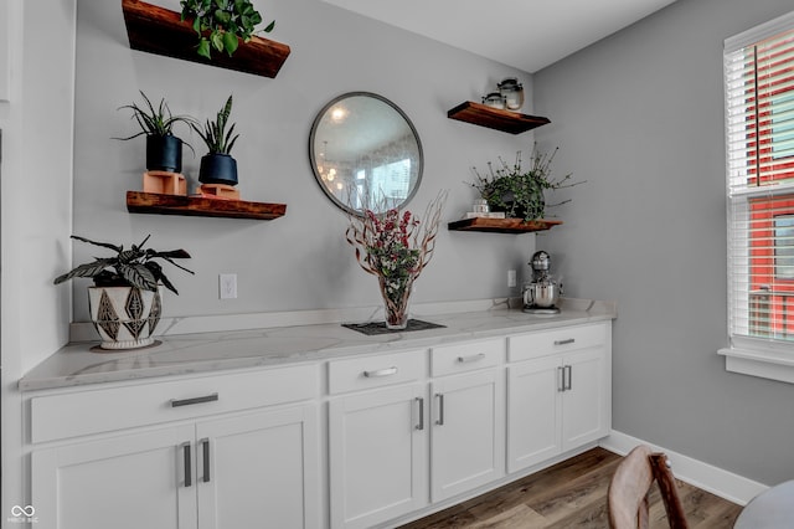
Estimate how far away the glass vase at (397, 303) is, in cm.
205.1
